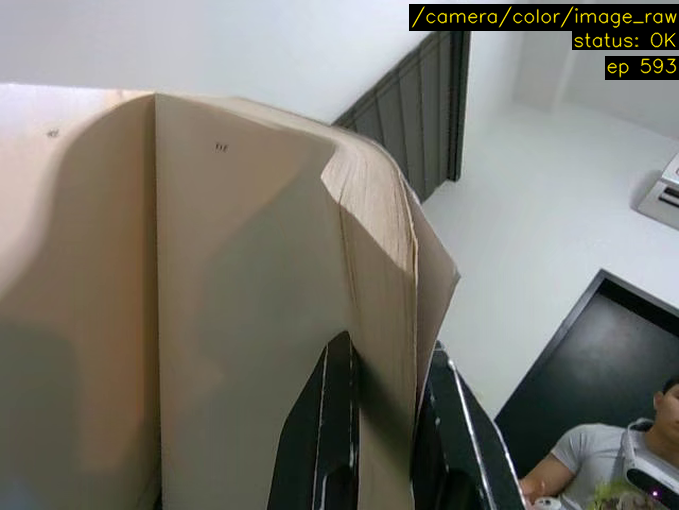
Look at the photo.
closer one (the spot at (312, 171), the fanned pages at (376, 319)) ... The fanned pages at (376, 319)
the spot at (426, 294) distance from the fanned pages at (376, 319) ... 13 mm
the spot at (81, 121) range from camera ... 166 mm
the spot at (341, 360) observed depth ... 82 mm
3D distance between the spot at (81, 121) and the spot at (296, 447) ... 157 mm
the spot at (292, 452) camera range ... 69 mm
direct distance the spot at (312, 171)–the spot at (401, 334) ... 54 mm
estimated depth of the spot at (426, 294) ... 76 mm
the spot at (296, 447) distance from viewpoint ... 69 mm
